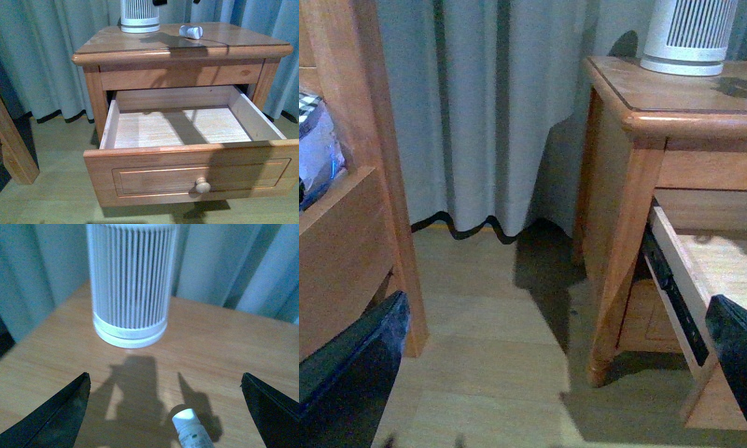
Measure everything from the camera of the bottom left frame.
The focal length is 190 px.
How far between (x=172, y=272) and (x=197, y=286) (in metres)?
0.18

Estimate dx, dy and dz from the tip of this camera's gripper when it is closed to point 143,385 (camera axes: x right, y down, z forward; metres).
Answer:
(-0.016, 0.035, 0.126)

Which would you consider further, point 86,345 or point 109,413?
point 86,345

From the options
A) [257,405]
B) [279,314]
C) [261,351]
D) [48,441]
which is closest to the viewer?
[48,441]

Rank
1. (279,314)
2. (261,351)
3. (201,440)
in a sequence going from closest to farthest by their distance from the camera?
1. (201,440)
2. (261,351)
3. (279,314)

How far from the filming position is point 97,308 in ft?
0.84

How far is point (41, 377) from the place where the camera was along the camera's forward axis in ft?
0.71

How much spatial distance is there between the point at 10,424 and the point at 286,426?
0.727ft

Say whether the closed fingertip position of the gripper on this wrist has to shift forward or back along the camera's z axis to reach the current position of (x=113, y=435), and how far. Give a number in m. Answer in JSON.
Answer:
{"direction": "forward", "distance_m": 0.084}

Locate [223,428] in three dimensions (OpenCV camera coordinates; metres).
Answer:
(0.079, 0.096, 0.197)

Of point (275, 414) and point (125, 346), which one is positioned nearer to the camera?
point (275, 414)

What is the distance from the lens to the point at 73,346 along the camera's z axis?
0.26 metres

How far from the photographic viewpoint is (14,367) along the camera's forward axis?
22.4 centimetres

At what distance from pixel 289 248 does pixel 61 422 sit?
425 mm

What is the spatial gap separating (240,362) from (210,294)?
193 mm

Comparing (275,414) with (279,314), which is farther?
(279,314)

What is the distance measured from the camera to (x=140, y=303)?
234mm

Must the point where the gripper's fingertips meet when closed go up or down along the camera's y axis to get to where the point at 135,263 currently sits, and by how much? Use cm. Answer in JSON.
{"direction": "up", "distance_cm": 10.3}

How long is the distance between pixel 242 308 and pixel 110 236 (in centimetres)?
35.0

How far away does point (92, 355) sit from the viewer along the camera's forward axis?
9.95 inches

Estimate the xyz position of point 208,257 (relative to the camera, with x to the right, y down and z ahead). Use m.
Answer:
(0.115, -0.157, 0.361)

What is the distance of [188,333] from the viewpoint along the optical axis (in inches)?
12.12

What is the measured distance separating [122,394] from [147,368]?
48 millimetres

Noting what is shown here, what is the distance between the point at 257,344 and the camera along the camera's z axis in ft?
1.02

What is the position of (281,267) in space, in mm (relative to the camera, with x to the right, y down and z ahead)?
(256, -138, 358)

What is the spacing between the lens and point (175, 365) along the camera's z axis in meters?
0.26

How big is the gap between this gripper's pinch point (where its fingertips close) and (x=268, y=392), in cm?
4.9
